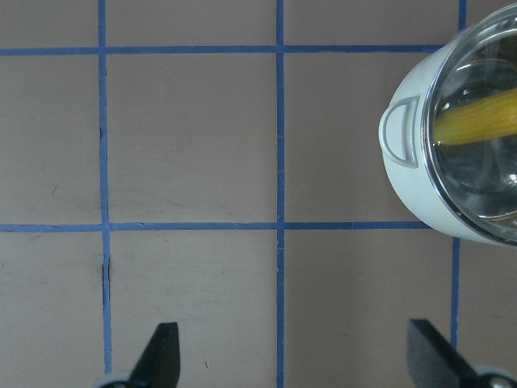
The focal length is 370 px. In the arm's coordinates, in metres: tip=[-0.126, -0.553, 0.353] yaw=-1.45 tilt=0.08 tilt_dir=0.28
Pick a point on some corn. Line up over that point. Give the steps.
Corn: pixel (487, 119)
Where the gripper would land: (273, 230)
Error right in the picture: about 0.238 m
Error up in the picture: about 0.133 m
Picture right, in the arm's axes = (cos(yaw), sin(yaw)) = (cos(-1.45), sin(-1.45)) = (0.121, -0.993)
Picture up, in the arm's axes = (-sin(yaw), cos(yaw)) = (0.993, 0.121)
Move = error right * picture right + error up * picture up = 0.238 * (0.121, -0.993) + 0.133 * (0.993, 0.121) = (0.161, -0.220) m
New position = tip + move = (-0.126, -0.553) + (0.161, -0.220) = (0.035, -0.773) m
Distance to move = sqrt(0.161^2 + (-0.220)^2) = 0.273 m
Lined up before the move (within 0.02 m)? 0.273 >= 0.02, so no
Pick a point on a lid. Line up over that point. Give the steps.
Lid: pixel (469, 125)
Where the gripper would land: (273, 230)
Error right in the picture: about 0.219 m
Error up in the picture: about 0.127 m
Picture right, in the arm's axes = (cos(yaw), sin(yaw)) = (cos(-1.45), sin(-1.45)) = (0.121, -0.993)
Picture up, in the arm's axes = (-sin(yaw), cos(yaw)) = (0.993, 0.121)
Move = error right * picture right + error up * picture up = 0.219 * (0.121, -0.993) + 0.127 * (0.993, 0.121) = (0.153, -0.202) m
New position = tip + move = (-0.126, -0.553) + (0.153, -0.202) = (0.027, -0.755) m
Distance to move = sqrt(0.153^2 + (-0.202)^2) = 0.253 m
Lined up before the move (within 0.02 m)? 0.253 >= 0.02, so no
